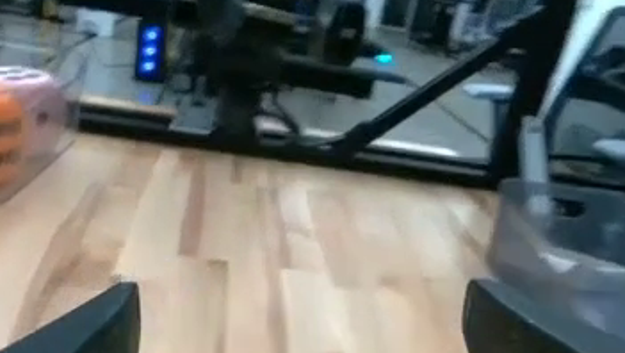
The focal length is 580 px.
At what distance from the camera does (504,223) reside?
0.548 meters

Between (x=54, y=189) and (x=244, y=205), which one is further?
(x=244, y=205)

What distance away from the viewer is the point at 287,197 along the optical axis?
0.641 metres

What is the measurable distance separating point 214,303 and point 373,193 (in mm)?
327

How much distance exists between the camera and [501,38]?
0.736m

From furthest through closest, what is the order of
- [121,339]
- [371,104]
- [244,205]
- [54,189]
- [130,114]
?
[371,104], [130,114], [244,205], [54,189], [121,339]

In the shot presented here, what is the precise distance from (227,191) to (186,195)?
0.049 meters

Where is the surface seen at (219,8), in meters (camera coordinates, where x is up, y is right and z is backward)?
(0.148, -0.083, -0.510)

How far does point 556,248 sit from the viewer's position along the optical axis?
598 mm

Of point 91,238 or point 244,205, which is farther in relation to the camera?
point 244,205

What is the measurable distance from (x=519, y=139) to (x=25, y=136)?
1.921 feet

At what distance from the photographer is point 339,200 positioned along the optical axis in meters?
0.660

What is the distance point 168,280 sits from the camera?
431mm

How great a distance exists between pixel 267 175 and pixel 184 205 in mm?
150

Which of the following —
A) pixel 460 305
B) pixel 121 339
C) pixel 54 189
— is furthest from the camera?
pixel 54 189

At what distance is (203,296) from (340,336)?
105 millimetres

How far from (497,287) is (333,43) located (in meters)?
0.481

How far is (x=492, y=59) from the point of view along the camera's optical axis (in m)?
0.744

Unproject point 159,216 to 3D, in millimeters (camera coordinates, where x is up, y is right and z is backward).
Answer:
(-38, -144, -530)

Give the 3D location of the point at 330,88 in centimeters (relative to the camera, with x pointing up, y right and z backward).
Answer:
(17.1, 3.2, -115.1)

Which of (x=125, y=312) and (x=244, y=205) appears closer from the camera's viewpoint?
(x=125, y=312)

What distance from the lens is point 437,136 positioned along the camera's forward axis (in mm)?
875

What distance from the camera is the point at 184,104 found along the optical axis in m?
0.814
